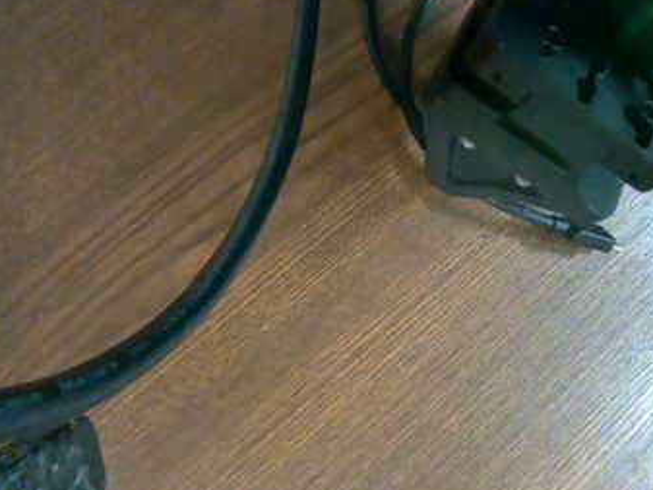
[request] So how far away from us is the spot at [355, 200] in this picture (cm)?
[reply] That's 26 cm.
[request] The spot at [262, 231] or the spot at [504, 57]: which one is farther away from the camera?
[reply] The spot at [262, 231] is deeper.
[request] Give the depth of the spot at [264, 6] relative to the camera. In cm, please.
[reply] About 27 cm from the camera.
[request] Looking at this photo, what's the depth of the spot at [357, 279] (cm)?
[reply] 26 cm from the camera.
